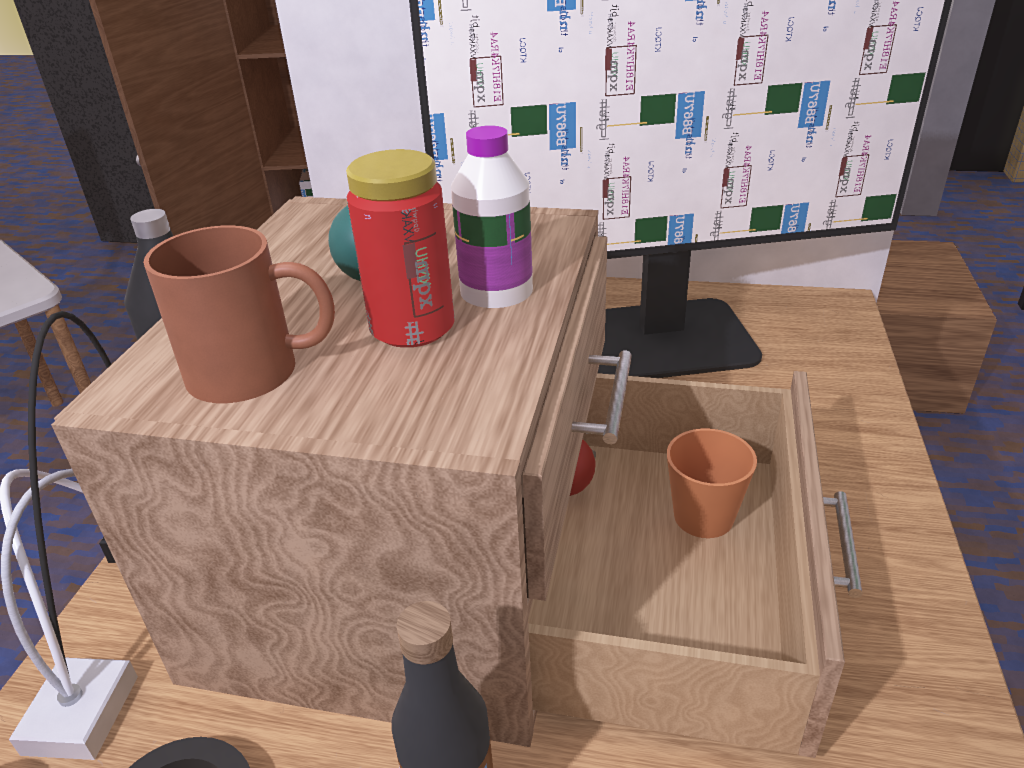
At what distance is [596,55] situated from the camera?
87.6 cm

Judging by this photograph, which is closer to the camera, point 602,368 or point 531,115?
point 531,115

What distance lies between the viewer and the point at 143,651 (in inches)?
28.72

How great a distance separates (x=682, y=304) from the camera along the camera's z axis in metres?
1.082

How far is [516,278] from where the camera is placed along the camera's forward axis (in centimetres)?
62.8

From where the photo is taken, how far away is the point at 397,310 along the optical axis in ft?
1.874

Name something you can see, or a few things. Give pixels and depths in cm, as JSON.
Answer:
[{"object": "mug", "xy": [230, 311], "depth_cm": 51.4}]

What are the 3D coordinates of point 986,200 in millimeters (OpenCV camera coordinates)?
(1657, -641, 2864)

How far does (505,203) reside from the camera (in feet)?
1.935

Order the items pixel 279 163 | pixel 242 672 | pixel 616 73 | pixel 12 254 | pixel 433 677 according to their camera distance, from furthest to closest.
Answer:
pixel 279 163 → pixel 12 254 → pixel 616 73 → pixel 242 672 → pixel 433 677

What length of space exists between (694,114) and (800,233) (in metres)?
0.222

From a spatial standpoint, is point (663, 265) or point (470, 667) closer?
point (470, 667)

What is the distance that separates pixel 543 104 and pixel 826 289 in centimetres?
54.7

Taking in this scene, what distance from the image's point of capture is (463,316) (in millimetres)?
629

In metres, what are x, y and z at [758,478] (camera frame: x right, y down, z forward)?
(0.256, 0.098, 0.852)

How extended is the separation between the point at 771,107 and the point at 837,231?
19.8 centimetres

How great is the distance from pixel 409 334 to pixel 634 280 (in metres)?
0.724

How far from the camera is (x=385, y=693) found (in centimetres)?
63.9
